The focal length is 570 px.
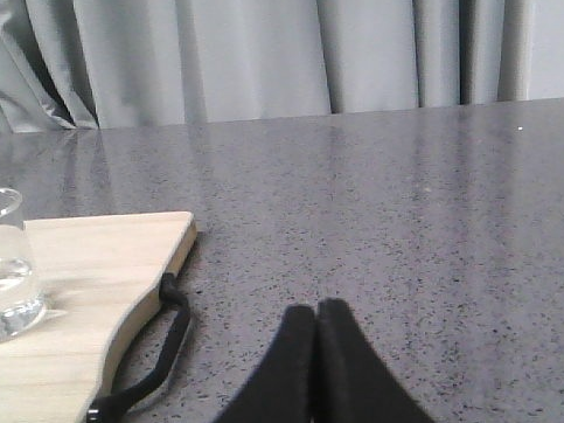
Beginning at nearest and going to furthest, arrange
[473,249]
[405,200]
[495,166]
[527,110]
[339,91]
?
[473,249], [405,200], [495,166], [527,110], [339,91]

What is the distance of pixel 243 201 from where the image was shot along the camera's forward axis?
0.466 metres

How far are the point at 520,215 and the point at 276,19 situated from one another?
403 mm

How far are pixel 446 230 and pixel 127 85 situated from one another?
48.6cm

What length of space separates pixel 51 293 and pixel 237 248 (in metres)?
0.117

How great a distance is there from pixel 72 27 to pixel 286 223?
44.0 cm

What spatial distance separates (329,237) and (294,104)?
36.0 centimetres

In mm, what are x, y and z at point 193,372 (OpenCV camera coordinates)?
(-41, 74, 273)

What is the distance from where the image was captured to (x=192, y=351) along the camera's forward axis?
11.35 inches

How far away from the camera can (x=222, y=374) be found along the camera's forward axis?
0.268 meters

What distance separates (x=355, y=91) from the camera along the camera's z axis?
712mm

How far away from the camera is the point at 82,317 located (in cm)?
29.4

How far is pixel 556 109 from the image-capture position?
0.639 m

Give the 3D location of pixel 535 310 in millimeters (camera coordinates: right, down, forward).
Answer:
(129, 50, 288)

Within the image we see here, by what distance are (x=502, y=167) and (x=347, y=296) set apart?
24.1 cm

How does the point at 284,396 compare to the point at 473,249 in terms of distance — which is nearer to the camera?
the point at 284,396

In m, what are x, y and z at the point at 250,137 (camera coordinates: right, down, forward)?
(-0.035, -0.084, 0.644)

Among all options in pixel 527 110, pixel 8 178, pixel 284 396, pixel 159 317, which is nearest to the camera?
pixel 284 396

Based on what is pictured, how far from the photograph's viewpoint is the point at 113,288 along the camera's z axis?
0.317m

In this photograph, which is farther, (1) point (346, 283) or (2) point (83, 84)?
(2) point (83, 84)

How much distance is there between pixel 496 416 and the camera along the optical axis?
8.88 inches

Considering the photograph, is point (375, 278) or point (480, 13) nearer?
point (375, 278)

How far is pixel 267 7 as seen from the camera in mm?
668
